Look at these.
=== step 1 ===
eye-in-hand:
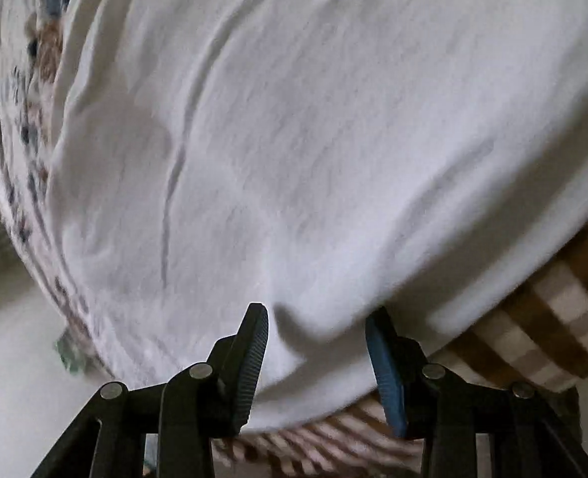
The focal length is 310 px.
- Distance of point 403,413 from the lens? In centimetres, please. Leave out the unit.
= 6.7
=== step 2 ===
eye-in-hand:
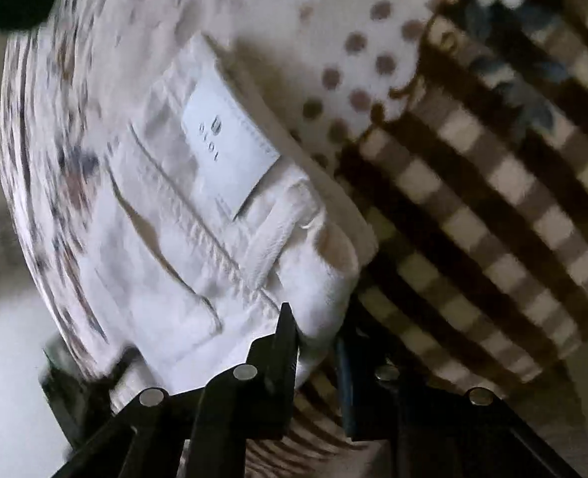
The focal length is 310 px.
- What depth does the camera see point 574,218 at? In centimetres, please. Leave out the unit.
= 8.5
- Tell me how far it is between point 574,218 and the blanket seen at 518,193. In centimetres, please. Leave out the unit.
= 2.9
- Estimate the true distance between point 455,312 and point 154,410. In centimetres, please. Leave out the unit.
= 12.5
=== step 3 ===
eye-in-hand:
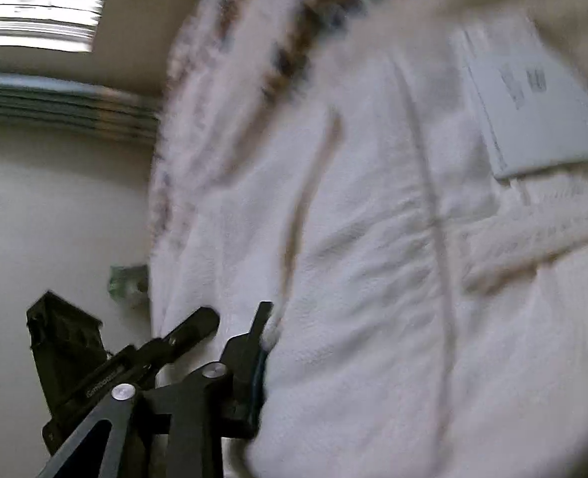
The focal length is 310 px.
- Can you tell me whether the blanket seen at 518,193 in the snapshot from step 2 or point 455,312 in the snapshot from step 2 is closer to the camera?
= blanket seen at 518,193 in the snapshot from step 2
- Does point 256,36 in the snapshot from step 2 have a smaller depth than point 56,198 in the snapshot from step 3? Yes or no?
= Yes.
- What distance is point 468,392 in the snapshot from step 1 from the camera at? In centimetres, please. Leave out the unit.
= 6.4
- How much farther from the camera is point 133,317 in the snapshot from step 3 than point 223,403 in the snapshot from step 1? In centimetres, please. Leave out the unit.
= 143.8
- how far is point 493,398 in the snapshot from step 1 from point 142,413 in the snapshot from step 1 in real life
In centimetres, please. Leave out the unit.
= 9.5
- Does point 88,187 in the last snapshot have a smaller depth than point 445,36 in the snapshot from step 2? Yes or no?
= No.
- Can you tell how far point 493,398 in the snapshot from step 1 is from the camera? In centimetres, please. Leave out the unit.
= 6.2
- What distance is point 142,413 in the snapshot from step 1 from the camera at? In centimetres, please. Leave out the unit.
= 6.8
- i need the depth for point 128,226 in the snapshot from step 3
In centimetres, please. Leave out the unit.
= 168.4
